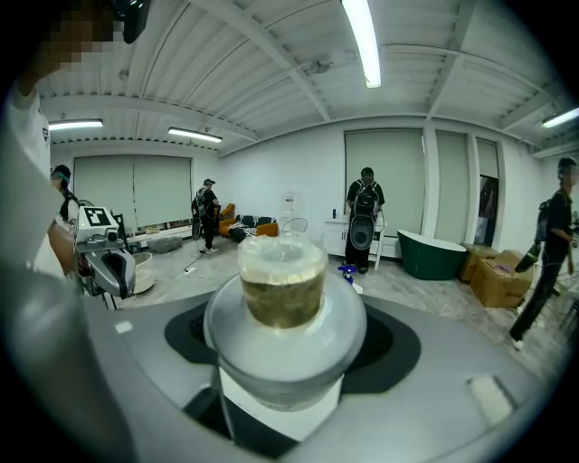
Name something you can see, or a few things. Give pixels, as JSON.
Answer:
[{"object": "bottle", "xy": [282, 297]}]

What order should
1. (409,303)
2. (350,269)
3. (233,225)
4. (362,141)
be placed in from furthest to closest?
(233,225) → (362,141) → (409,303) → (350,269)

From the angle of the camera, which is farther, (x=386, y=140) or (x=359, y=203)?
(x=386, y=140)

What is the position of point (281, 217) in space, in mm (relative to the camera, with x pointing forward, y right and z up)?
(3194, -196, 264)

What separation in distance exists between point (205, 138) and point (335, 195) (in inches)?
121.79

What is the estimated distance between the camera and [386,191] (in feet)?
7.568

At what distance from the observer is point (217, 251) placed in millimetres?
2923

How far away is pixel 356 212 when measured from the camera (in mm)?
1747

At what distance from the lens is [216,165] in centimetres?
435.1

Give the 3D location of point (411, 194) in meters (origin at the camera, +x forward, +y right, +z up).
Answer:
(2.071, 2.312, 0.647)

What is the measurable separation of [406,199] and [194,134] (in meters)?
4.401

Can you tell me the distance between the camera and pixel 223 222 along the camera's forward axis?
3984 millimetres

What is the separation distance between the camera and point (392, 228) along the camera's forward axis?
2365mm

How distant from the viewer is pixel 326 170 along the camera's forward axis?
2755 millimetres

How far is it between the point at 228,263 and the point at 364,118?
3.946 m

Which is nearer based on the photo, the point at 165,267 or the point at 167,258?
the point at 165,267

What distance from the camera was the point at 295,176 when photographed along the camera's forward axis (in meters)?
3.127

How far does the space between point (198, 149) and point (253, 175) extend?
229.3 cm
